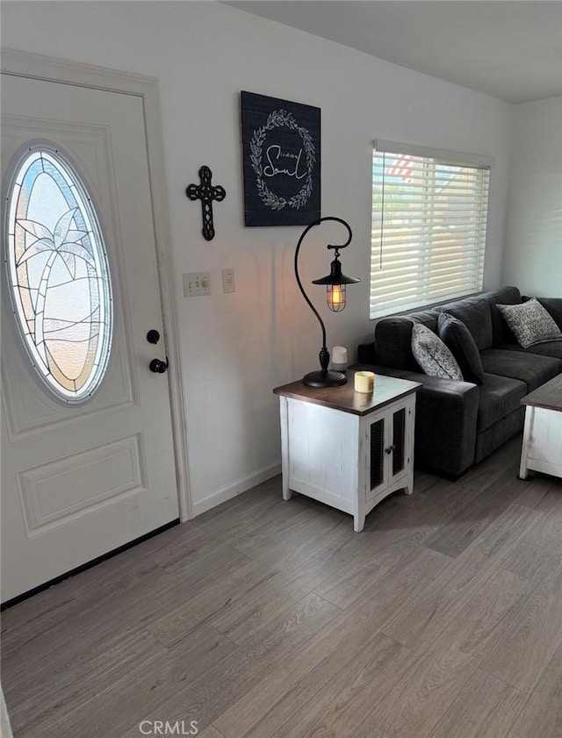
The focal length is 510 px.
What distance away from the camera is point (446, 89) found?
3.84m

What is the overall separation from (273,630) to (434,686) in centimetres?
59

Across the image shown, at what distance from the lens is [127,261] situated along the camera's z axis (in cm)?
219

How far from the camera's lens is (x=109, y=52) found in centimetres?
200

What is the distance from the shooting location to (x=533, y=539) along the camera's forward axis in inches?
95.7

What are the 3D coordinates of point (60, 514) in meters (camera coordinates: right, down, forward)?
(-0.94, 0.62, 2.18)

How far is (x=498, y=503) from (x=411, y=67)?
9.25 ft

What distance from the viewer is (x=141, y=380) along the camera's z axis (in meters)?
2.34

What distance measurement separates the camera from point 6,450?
1.96 metres

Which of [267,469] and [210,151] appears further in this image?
[267,469]

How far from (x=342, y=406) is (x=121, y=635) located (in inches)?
51.3

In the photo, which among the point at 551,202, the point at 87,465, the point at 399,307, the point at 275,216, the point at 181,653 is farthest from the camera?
the point at 551,202

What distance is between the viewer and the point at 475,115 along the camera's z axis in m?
4.25

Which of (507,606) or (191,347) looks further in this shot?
(191,347)

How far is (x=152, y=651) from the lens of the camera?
6.09 ft

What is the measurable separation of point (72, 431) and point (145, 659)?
923 millimetres

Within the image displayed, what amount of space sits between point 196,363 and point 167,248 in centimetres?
58

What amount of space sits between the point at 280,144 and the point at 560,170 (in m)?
3.28

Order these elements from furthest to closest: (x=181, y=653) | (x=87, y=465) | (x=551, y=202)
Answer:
(x=551, y=202) > (x=87, y=465) > (x=181, y=653)

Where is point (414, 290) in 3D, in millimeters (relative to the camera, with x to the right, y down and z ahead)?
(1056, -616, 4035)

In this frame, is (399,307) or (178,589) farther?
(399,307)

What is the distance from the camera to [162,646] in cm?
188

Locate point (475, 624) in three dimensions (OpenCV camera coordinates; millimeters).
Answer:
(731, 961, 1924)
